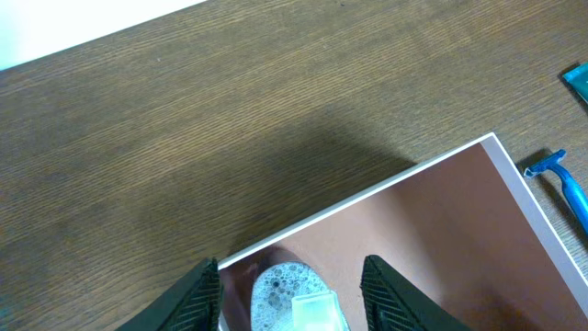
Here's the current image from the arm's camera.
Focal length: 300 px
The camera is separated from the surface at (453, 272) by 25.4 centimeters.
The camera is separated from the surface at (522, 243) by 19.4 centimeters.
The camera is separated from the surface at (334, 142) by 27.2 centimeters.
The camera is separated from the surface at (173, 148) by 26.0 centimeters.
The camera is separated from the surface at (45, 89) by 26.2 centimeters.
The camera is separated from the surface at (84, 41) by 27.3 centimeters.
